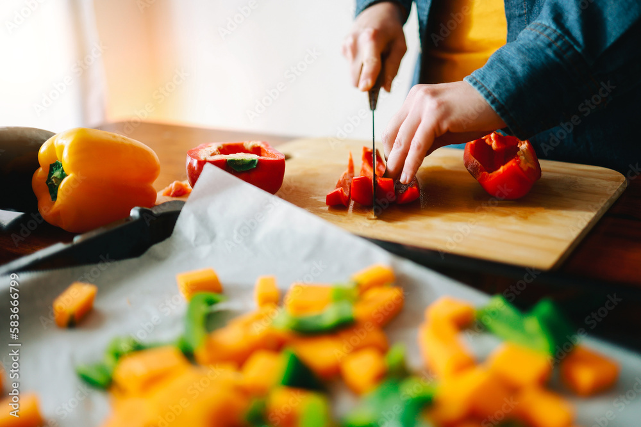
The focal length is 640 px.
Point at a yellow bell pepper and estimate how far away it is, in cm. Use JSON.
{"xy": [93, 178], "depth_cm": 49.9}
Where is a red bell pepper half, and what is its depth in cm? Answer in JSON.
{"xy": [240, 162], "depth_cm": 56.1}
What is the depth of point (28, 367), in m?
0.361
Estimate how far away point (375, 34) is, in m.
0.647
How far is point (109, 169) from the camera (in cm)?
50.6
